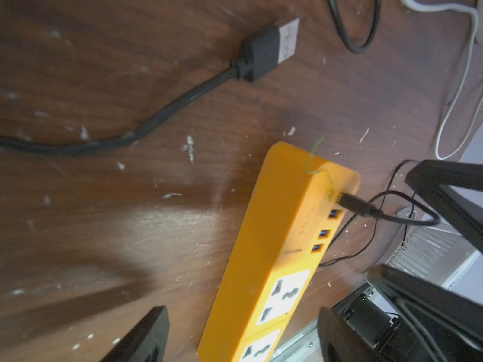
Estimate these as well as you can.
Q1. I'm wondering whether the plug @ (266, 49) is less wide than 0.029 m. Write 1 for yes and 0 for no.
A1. 1

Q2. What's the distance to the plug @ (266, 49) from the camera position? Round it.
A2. About 3 in.

